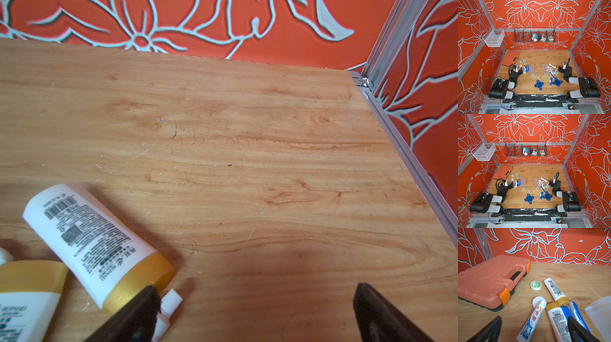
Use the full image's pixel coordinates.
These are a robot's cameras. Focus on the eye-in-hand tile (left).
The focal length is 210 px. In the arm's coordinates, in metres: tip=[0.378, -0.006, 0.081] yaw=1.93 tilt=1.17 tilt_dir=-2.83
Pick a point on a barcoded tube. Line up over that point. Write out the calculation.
Barcoded tube: at (97, 240)
Spot straight below the gripper: (247, 320)
Gap right in the image ≈ -0.110 m
Gap up in the image ≈ 0.039 m
Image right, in the arm's axes = (cos(yaw), sin(yaw)) = (cos(1.93), sin(1.93)) = (-0.352, 0.936)
Image up, in the arm's axes = (-sin(yaw), cos(yaw)) = (-0.936, -0.352)
Move = gap right × image right + gap up × image up = -0.110 × (-0.352, 0.936) + 0.039 × (-0.936, -0.352) = (0.002, -0.117) m
Target = tip + move = (0.378, -0.006) + (0.002, -0.117) = (0.380, -0.123) m
Distance to move = √(0.002² + (-0.117)²) = 0.117 m
Lined up to begin with (within 0.02 m)? 0.117 ≥ 0.02, so no
